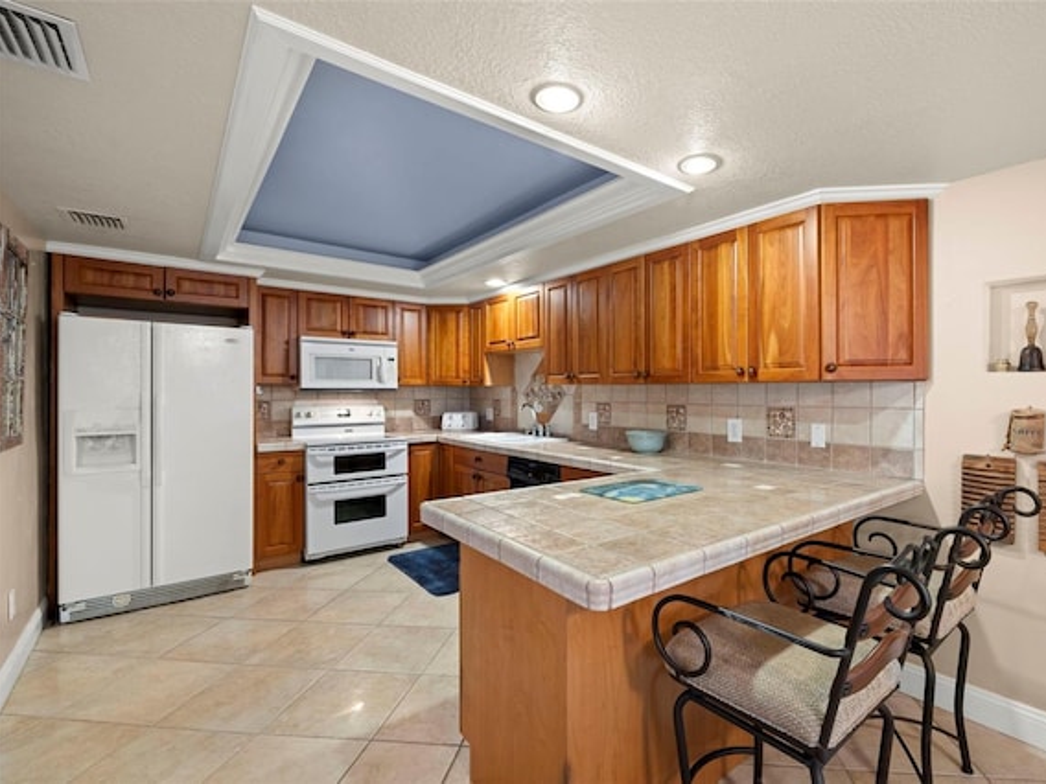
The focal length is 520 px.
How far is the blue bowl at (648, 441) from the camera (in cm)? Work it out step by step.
Endpoints: (626, 439), (666, 441)
Physical size ≈ 25.7 cm
Size in the image = √((666 − 626)² + (441 − 439)²) = 40 px
Distance from the camera = focal length × physical size / size in the image = 520 × 25.7 / 40 = 334.1 cm
